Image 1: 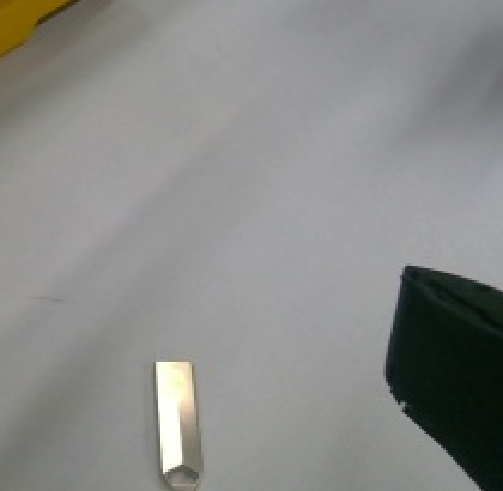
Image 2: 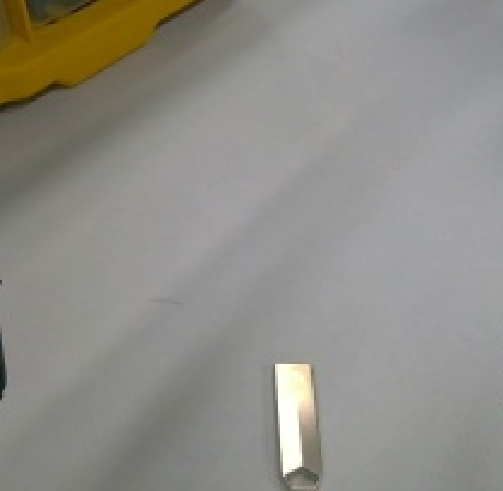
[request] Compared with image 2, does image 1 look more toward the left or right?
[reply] right
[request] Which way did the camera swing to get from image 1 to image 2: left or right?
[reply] left
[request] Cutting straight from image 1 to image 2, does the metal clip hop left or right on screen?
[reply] right
